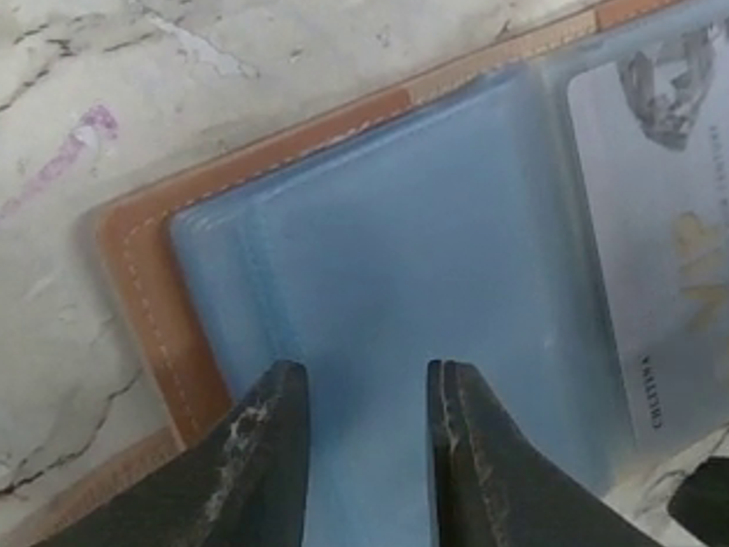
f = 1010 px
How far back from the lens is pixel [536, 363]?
~196 mm.
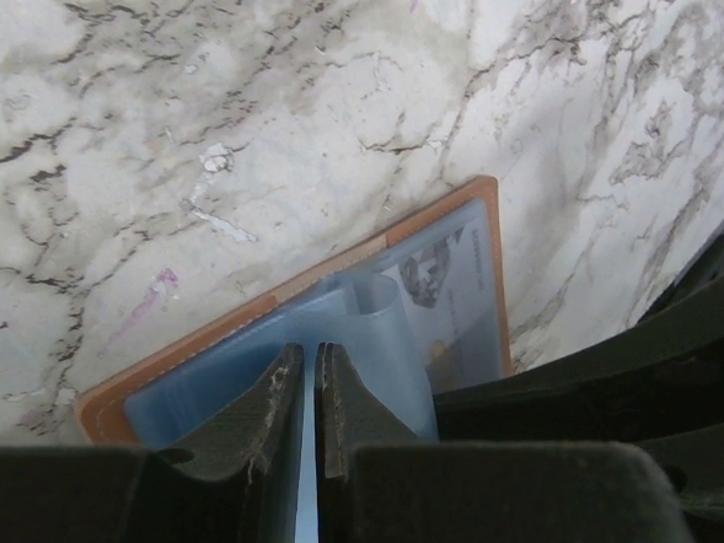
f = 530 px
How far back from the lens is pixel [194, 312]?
~137 mm.
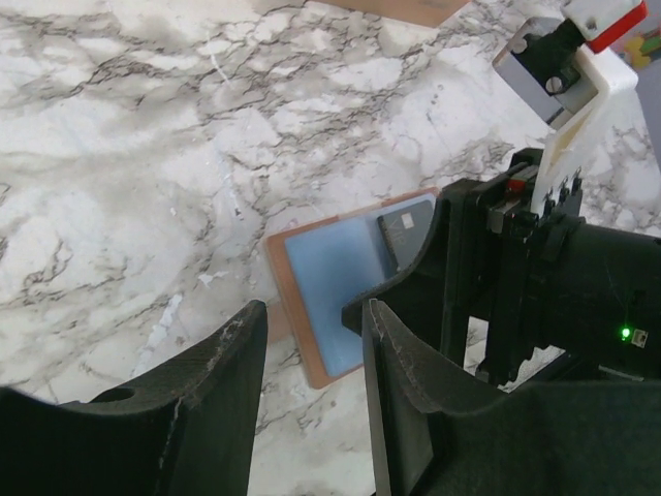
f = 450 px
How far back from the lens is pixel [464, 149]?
~397 mm.
